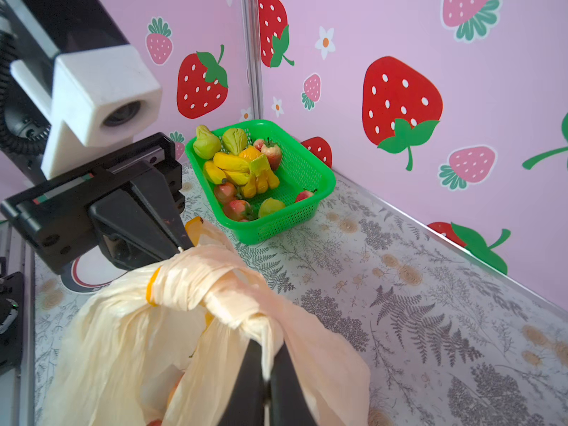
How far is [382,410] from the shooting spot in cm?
32.9

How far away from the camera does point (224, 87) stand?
2.506 feet

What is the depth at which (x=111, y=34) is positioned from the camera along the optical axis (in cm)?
8.5

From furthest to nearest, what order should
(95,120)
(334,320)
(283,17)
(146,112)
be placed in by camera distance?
(283,17)
(334,320)
(146,112)
(95,120)

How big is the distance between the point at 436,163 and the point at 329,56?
33.7 cm

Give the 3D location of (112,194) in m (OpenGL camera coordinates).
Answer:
(-0.101, 0.010, -0.132)

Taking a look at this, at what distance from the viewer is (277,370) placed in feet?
0.235

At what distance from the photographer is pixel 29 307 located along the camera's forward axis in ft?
1.357

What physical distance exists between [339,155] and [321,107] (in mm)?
134

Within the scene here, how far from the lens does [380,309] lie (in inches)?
16.64

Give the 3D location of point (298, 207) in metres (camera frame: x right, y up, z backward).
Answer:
(0.026, 0.010, -0.455)

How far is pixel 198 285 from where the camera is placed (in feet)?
0.328

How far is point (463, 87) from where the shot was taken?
41.8cm

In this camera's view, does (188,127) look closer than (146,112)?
No

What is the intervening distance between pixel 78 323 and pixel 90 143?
90mm

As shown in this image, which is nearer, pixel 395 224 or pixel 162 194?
pixel 162 194

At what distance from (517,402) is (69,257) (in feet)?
1.720

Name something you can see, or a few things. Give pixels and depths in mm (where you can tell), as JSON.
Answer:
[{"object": "green mesh basket", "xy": [298, 221]}, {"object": "twisted knot", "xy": [210, 284], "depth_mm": 99}]
